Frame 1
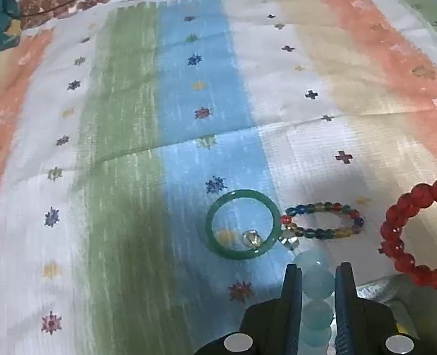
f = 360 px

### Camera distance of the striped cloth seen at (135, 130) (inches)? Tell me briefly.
Depth: 17.1 inches.

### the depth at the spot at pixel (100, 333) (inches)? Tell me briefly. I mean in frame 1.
11.2 inches or so.

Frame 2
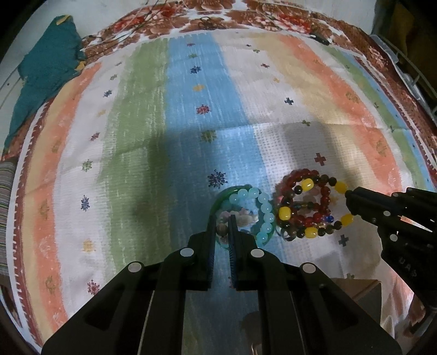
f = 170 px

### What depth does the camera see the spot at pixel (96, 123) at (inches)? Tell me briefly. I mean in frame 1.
Close to 17.7 inches.

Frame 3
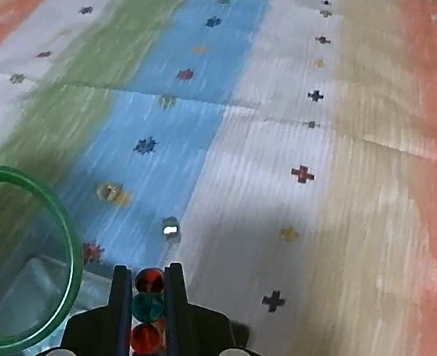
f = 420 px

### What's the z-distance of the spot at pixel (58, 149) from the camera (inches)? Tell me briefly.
Around 14.7 inches.

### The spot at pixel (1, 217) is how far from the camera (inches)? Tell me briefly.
About 12.6 inches.

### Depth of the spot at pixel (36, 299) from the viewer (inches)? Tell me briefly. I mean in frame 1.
The camera is 12.2 inches from the spot at pixel (36, 299).

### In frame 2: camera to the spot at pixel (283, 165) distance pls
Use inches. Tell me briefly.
7.8 inches, roughly.

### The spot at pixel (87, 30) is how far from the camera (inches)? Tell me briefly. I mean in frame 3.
20.2 inches.

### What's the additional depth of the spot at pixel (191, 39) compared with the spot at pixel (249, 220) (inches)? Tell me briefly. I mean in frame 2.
Roughly 6.1 inches.

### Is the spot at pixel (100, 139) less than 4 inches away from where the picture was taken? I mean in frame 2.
no

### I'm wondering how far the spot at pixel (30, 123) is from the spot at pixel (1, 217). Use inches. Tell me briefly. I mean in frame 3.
Approximately 4.6 inches.

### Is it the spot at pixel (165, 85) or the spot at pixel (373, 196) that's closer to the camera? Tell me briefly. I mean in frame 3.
The spot at pixel (373, 196) is closer.

